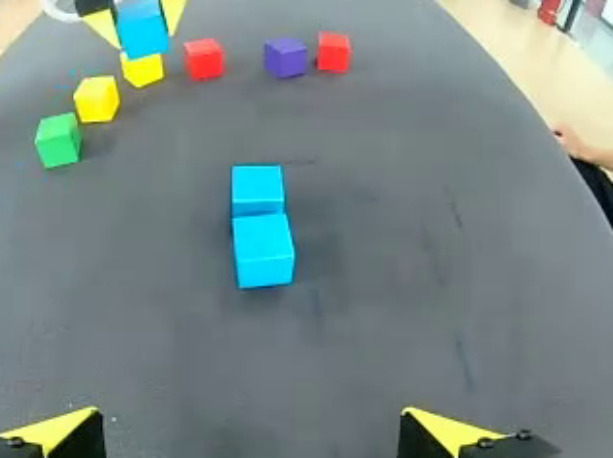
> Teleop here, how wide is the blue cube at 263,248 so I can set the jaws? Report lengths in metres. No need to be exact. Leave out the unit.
0.03
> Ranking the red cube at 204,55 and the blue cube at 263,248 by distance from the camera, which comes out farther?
red cube
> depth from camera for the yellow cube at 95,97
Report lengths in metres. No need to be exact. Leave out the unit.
0.30
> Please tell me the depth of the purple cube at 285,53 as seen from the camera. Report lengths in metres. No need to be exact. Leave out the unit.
0.34
